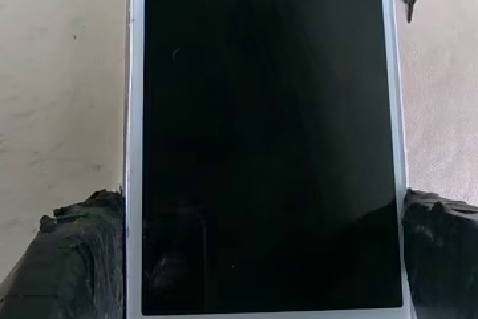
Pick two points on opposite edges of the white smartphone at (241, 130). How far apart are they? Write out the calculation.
Real size ≈ 5.4 cm
Endpoints: (126, 130), (402, 130)
Size in pixels = 402 − 126 = 276 px
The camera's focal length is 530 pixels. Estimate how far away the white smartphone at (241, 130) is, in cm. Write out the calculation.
Distance = focal length × real size ÷ size in pixels = 530 × 5.4 ÷ 276 = 10.4 cm
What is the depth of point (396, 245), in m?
0.098
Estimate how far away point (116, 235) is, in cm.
9.0
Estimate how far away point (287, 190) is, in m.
0.097
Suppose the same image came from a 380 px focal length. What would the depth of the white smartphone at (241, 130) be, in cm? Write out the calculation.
Distance = focal length × real size ÷ size in pixels = 380 × 5.4 ÷ 276 = 7.4 cm
